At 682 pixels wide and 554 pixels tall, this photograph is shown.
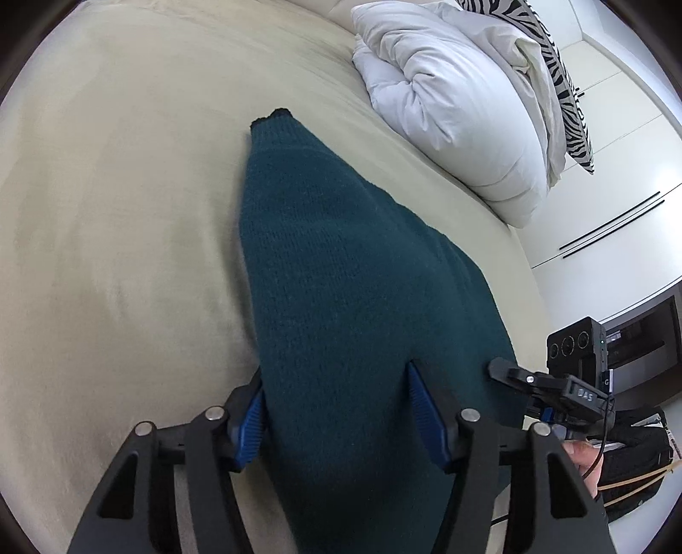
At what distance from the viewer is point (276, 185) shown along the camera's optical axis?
4.89 inches

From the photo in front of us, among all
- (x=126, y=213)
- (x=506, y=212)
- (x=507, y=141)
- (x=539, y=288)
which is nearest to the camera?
(x=126, y=213)

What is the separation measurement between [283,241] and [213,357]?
5.8 centimetres

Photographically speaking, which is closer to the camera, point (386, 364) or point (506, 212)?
point (386, 364)

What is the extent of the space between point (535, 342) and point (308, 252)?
58.0 cm

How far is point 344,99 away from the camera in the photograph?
11.29 inches

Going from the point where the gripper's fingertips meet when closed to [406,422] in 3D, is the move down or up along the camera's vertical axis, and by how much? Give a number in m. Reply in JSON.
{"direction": "down", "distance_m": 0.024}

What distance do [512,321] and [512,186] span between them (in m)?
0.279

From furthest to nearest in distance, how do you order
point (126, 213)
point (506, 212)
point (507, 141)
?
point (506, 212) → point (507, 141) → point (126, 213)

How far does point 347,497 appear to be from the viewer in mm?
85

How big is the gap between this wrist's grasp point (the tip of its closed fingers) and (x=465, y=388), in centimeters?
8.7

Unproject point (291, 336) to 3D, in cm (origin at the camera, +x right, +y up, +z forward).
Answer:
(-1.9, -1.6, 9.9)

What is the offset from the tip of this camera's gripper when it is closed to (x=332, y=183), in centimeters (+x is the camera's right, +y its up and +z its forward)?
(-0.5, 9.6, 0.4)

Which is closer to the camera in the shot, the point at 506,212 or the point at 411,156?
the point at 411,156

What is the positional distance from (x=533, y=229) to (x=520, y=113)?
4.500 feet

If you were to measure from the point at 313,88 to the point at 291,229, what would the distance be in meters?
0.260

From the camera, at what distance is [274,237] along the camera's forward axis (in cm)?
11.2

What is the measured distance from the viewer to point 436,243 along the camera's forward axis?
20.6 centimetres

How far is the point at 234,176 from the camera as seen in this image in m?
0.131

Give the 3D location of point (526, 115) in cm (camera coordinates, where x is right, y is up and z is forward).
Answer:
(34.3, 33.3, 30.2)

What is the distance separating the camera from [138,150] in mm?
92

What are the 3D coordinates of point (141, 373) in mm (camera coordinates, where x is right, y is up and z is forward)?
(-73, -29, 72)

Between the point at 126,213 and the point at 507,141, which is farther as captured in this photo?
the point at 507,141

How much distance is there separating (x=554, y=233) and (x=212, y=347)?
1.816 metres

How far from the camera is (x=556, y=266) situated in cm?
120.5

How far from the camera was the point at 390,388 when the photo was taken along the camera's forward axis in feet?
0.358

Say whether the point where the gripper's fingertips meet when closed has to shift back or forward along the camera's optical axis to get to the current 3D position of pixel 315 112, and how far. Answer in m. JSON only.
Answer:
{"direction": "forward", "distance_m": 0.087}
